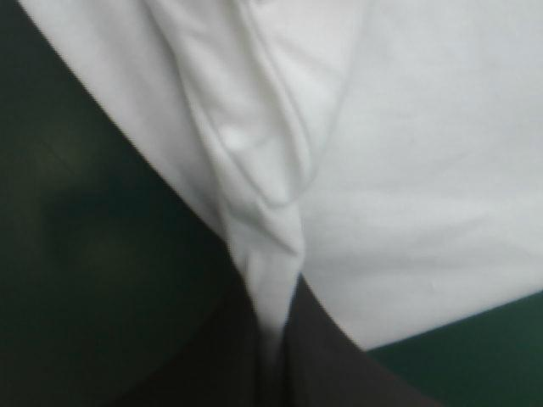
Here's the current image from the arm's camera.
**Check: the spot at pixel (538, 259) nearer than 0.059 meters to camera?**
No

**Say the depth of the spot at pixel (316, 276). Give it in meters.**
Around 0.117 meters

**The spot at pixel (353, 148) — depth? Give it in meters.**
Around 0.109 meters

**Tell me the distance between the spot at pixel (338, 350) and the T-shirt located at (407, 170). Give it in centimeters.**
Around 5.6 centimeters

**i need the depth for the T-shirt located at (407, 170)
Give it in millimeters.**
Around 112 millimeters

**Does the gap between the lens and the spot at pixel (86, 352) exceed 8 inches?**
No

